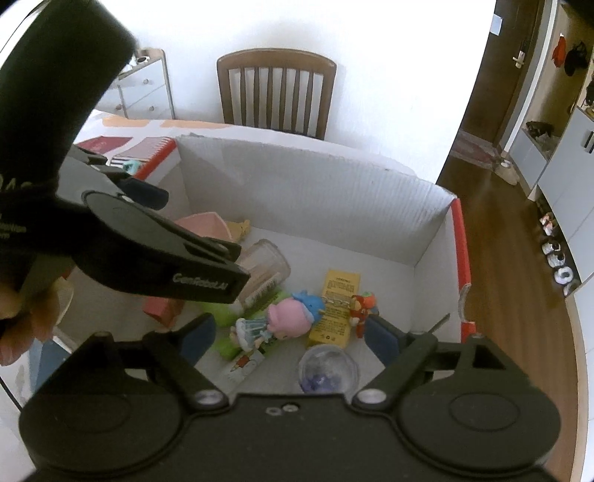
> what depth is the pink figurine at (x=290, y=319) at
[inches] Just the number.
7.6
> Of pixel (x=490, y=203) and the small red block at (x=163, y=309), which sits deeper in the scene?
pixel (x=490, y=203)
> Checking: how far is the blue whale toy at (x=310, y=302) from the pink figurine at (x=290, y=319)? [inches] Just the number.
0.8
> How far is the yellow carton at (x=334, y=307) from pixel (x=254, y=257)? [inches] Just the number.
3.2
